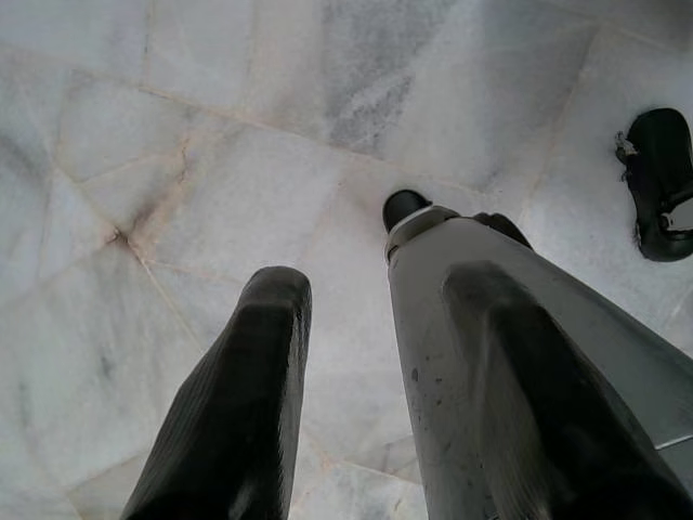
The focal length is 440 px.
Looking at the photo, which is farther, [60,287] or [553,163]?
[60,287]

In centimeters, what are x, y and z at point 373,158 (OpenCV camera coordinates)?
(3.2, -14.3, 60.7)

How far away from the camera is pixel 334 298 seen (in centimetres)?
65.0

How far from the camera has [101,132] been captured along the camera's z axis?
2.065ft

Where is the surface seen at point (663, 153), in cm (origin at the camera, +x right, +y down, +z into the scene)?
(39.9, -13.9, 55.4)

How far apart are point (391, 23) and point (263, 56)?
176mm

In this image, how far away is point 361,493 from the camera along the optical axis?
2.325ft

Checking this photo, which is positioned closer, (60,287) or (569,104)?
(569,104)

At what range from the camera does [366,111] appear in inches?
23.43

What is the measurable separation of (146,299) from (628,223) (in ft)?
2.345

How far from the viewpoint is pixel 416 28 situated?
0.570 m

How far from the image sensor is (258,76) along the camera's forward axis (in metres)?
0.597

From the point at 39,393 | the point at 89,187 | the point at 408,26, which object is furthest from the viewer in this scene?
the point at 39,393

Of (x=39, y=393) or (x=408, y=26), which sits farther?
(x=39, y=393)

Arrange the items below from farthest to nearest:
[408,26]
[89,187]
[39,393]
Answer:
1. [39,393]
2. [89,187]
3. [408,26]

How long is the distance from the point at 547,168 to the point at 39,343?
2.741 feet

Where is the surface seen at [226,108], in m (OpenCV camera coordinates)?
(-0.172, -0.213, 0.608)

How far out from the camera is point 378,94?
1.936 ft

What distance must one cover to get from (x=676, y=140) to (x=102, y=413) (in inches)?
37.18

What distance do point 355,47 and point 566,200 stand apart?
35.6 centimetres

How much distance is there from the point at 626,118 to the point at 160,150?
2.098 ft

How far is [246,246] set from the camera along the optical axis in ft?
2.122

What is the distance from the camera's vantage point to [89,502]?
0.781 m
